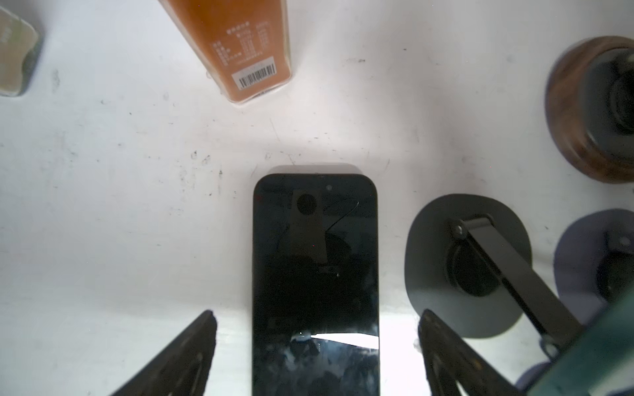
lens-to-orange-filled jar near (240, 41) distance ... 3.6 inches
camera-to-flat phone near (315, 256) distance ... 5.0 inches
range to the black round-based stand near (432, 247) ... 5.4 inches
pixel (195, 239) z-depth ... 5.2 inches
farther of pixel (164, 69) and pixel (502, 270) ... pixel (164, 69)
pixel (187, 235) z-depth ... 5.2 inches
